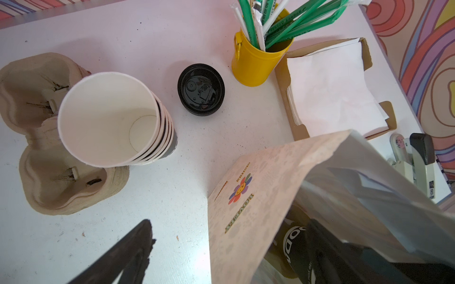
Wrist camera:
Question: Left or right: which way must the jaws travel to line up with the black lid at [201, 84]?
Answer: left

Question: What's the z-distance of the napkin box at [301, 131] from the camera? I need it in millimetres.
Answer: 337

Question: Is the napkin box at [301, 131] rightward of where the gripper currently is? Yes or no?
Answer: yes

Question: In the approach direction, what's the distance between the fingertips and the black lid at [201, 84]? I need it in millimetres.
Answer: 276

